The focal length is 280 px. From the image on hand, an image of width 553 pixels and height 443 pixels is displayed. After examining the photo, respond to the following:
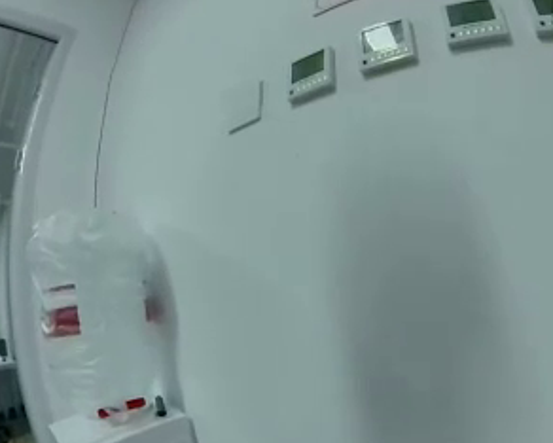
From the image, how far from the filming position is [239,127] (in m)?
0.60

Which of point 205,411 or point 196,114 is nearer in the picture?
point 205,411

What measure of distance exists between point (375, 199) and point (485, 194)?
0.14m

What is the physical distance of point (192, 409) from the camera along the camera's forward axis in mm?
599

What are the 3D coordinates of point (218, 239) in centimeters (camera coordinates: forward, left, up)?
(58.6, 11.2, -3.3)

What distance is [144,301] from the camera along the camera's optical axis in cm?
67.6

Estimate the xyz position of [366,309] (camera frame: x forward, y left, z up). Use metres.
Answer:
(0.360, -0.118, -0.116)

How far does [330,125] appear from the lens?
17.98 inches

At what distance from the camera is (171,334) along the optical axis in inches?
26.43

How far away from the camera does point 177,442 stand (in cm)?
55.3

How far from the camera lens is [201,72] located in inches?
29.60

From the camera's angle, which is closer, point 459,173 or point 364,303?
point 459,173

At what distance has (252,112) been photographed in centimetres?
58.3

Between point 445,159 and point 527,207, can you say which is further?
point 445,159

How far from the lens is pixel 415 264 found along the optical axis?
1.075 feet

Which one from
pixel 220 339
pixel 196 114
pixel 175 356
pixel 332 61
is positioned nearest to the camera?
pixel 332 61

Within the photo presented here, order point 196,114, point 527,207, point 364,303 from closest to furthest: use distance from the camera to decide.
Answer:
point 527,207 < point 364,303 < point 196,114

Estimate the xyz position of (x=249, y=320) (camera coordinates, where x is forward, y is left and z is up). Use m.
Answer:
(0.502, 0.055, -0.172)

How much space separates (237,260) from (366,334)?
0.28 meters

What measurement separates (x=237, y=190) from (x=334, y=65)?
10.73 inches

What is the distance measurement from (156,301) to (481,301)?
724mm

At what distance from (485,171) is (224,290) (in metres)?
0.48

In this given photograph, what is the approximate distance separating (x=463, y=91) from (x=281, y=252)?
0.35 metres
